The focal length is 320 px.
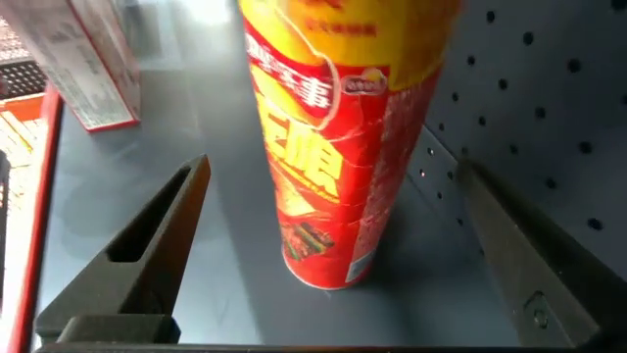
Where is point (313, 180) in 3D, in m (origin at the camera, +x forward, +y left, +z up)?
(0.136, -0.001, -0.002)

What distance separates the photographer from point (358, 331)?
0.222 m

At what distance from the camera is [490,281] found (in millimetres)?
246

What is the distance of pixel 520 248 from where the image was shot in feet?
0.279

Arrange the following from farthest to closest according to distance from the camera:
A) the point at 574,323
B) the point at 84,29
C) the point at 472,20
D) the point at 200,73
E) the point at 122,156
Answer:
the point at 200,73 → the point at 122,156 → the point at 84,29 → the point at 472,20 → the point at 574,323

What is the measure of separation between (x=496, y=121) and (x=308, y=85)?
5.55 inches

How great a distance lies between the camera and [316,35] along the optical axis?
0.087 m

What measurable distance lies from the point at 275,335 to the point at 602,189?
0.203m

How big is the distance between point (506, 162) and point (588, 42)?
2.84 inches

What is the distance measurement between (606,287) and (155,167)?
327 mm

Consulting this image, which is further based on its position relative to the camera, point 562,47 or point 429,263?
point 429,263

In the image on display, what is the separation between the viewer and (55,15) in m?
0.238

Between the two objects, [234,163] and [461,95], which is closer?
[461,95]

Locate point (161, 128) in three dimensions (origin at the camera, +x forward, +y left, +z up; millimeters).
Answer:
(345, 161, 51)

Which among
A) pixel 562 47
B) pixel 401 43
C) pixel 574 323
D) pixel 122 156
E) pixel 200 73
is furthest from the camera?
pixel 200 73

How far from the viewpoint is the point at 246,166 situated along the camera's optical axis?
1.031 feet

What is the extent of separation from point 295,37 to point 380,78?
2.8 cm

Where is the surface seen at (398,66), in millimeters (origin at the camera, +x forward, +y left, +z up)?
(94, -26, 32)

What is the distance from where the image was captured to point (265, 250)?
0.259 meters

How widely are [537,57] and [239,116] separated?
0.910ft

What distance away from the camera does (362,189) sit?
13.7cm

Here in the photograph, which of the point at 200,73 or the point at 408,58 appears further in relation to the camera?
the point at 200,73

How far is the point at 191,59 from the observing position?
0.418 meters
